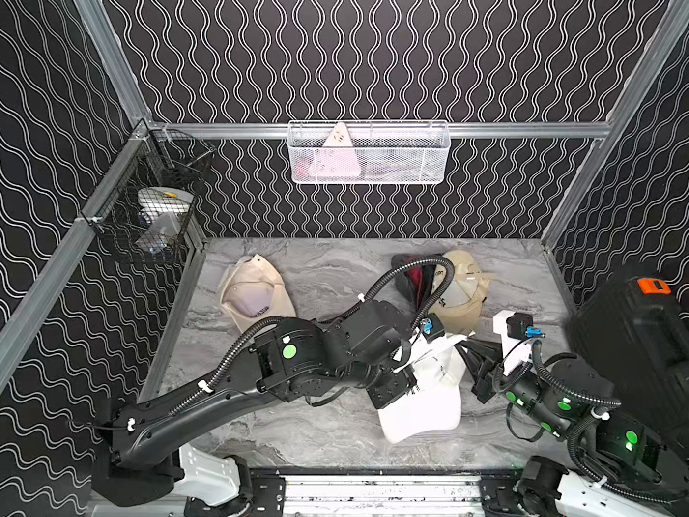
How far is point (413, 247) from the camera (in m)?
1.22
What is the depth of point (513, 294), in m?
1.10
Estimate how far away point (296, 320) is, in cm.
43.4
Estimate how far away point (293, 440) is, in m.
0.83
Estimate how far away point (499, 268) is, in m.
1.17
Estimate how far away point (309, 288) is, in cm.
110.2
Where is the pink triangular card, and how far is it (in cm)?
(331, 163), 89.4 cm
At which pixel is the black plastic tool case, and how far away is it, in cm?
(634, 337), 75.6 cm
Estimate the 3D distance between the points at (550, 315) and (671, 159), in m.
0.46
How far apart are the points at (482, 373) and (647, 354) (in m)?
0.40
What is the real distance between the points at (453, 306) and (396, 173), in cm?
39.0
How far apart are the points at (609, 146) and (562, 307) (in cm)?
45.0
